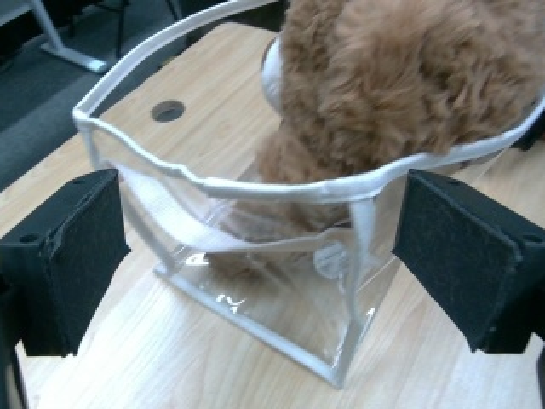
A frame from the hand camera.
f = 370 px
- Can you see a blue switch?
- no
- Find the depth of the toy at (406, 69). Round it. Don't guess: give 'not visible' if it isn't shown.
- about 6in
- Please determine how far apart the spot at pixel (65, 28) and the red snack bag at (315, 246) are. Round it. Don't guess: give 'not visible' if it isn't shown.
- not visible
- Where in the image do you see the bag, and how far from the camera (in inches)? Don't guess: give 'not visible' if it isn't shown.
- (278, 299), 14in
